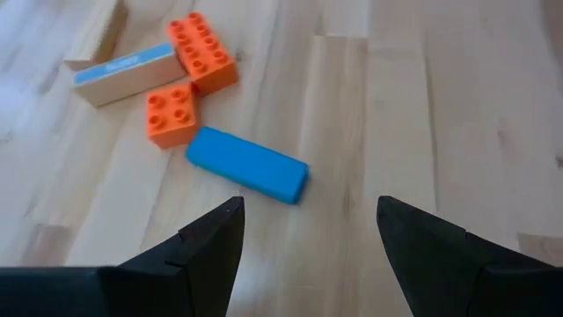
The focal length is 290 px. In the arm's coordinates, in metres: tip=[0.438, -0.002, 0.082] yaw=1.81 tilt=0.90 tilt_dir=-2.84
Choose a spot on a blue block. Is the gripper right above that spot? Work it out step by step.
Blue block: at (248, 165)
Where the gripper would land: (310, 252)
Error right in the picture ≈ -0.036 m
Error up in the picture ≈ 0.048 m
Picture right, in the arm's axes = (cos(yaw), sin(yaw)) = (cos(1.81), sin(1.81)) = (-0.237, 0.972)
Picture up, in the arm's axes = (-sin(yaw), cos(yaw)) = (-0.972, -0.237)
Move = error right * picture right + error up * picture up = -0.036 * (-0.237, 0.972) + 0.048 * (-0.972, -0.237) = (-0.038, -0.046) m
Goal = tip + move = (0.438, -0.002) + (-0.038, -0.046) = (0.400, -0.048) m
Distance to move = sqrt((-0.038)^2 + (-0.046)^2) = 0.060 m
Lined up (within 0.02 m)? 0.060 >= 0.02, so no
